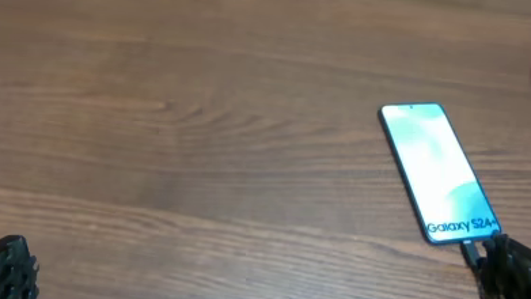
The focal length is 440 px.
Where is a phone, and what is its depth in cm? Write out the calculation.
Pixel: (443, 185)
Edges: (413, 103), (465, 239)
Span in pixels = √((465 − 413)² + (239 − 103)²) = 146 px
Real span ≈ 15.4 cm
Distance = focal length × real span ÷ span in pixels = 440 × 15.4 ÷ 146 = 46.4 cm
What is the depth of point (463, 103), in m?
0.518
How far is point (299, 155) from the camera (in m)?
0.450
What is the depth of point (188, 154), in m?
0.436
